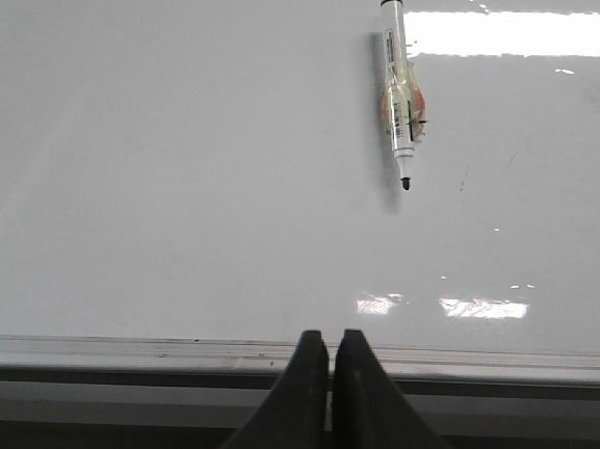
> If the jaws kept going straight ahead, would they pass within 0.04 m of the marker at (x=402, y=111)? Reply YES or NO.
NO
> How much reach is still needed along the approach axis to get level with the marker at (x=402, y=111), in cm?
23.8 cm in the pointing direction.
